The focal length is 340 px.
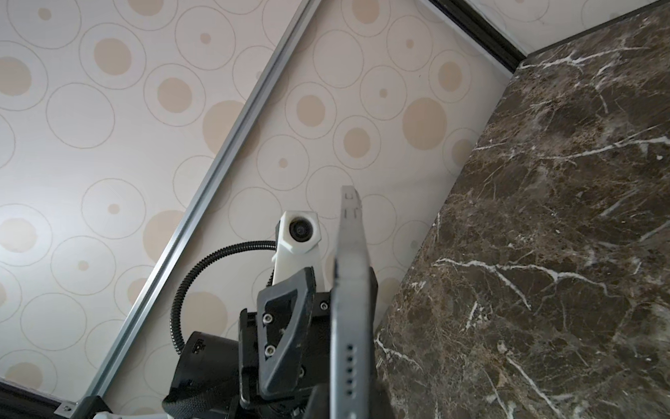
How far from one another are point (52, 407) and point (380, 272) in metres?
0.666

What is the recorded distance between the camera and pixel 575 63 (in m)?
0.519

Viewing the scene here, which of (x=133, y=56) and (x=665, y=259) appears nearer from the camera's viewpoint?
(x=665, y=259)

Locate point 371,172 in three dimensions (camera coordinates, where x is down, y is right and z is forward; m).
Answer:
(-0.074, 0.080, 0.714)

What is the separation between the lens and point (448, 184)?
747 millimetres

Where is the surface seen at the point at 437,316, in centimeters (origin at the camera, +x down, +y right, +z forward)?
(16.1, 16.6, 53.5)

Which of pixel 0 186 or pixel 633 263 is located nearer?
pixel 633 263

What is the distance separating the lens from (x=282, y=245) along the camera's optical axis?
295mm

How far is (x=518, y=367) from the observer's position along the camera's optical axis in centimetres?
36.8

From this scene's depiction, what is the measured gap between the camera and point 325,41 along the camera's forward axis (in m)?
0.664

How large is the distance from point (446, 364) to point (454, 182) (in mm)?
398

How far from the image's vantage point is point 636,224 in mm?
325

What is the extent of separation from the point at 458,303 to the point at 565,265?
171 mm

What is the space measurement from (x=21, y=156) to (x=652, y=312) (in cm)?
88.5

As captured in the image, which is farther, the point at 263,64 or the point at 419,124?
the point at 419,124

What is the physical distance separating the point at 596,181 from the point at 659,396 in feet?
0.743

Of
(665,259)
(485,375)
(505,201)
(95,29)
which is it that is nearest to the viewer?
(665,259)

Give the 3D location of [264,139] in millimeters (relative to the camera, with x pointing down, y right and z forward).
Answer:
(-127, -135, 664)

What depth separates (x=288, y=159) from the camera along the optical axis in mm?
677

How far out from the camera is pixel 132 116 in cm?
62.1

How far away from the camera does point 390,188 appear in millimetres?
725

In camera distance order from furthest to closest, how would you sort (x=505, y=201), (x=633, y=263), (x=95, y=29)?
1. (x=95, y=29)
2. (x=505, y=201)
3. (x=633, y=263)

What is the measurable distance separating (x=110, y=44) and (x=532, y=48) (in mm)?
803
